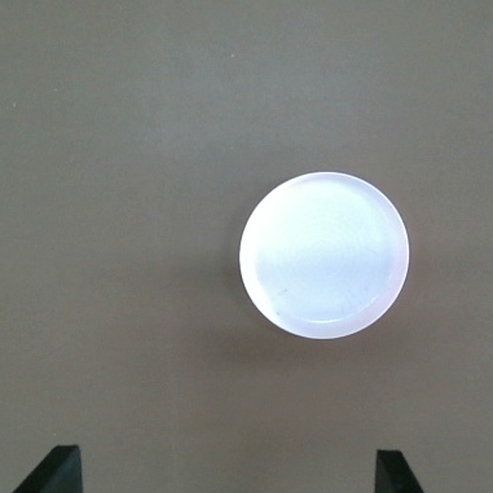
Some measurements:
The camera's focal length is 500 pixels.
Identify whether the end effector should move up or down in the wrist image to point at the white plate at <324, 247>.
up

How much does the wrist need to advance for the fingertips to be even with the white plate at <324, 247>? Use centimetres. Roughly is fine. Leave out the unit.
40

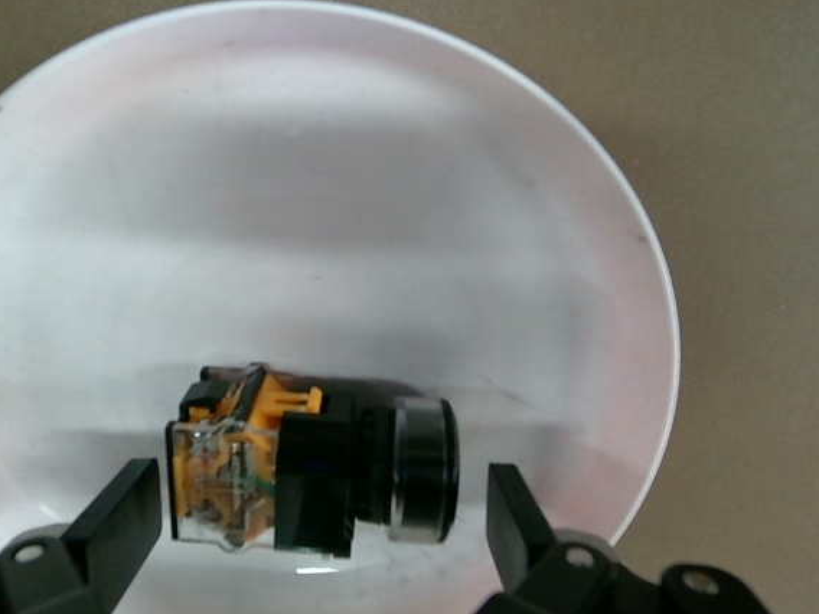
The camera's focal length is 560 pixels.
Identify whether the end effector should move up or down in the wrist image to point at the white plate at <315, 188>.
up

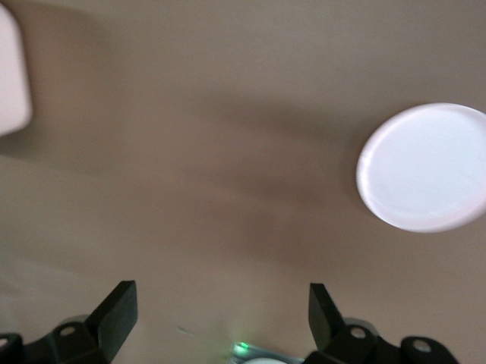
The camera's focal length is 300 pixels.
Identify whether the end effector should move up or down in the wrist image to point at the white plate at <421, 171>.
up

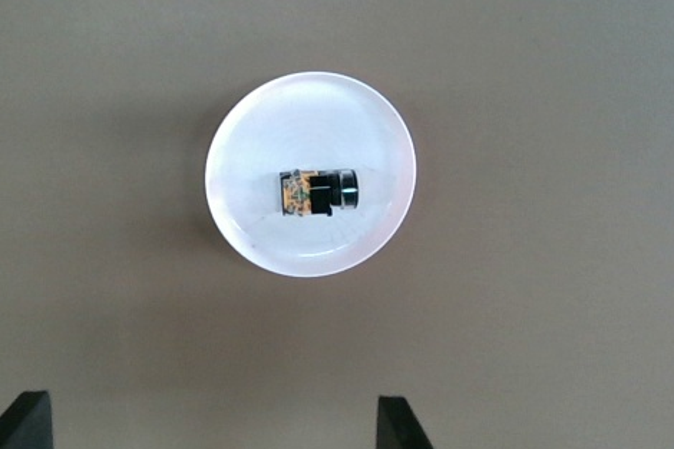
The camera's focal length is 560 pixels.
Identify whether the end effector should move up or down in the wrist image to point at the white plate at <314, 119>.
up

